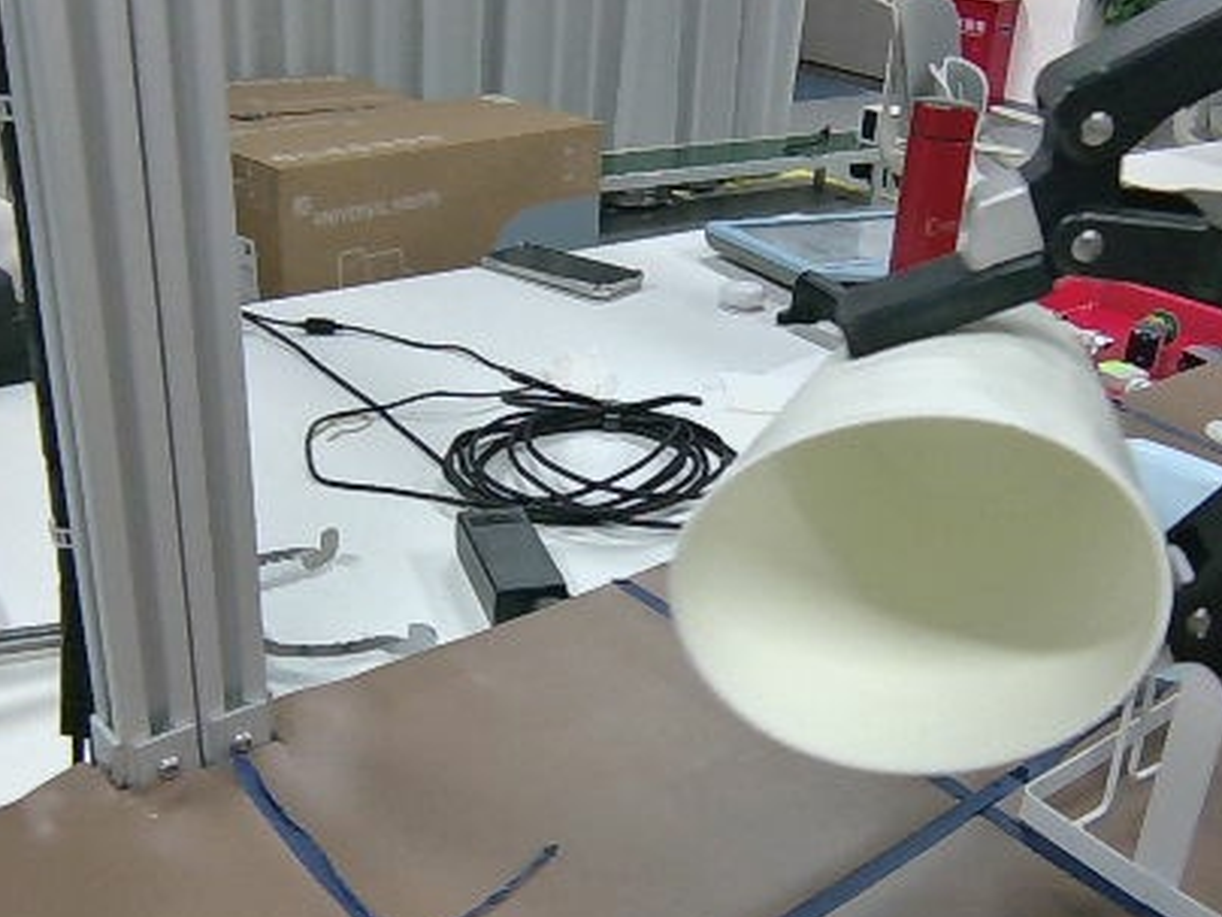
Measure the width of the white cup at (x=918, y=582) from the image. (Unit: inches) -> Around 3.8 inches across.
How far away does the white cup at (x=918, y=582) sit from the point where this was shot? (Unit: inches) -> 11.6 inches.
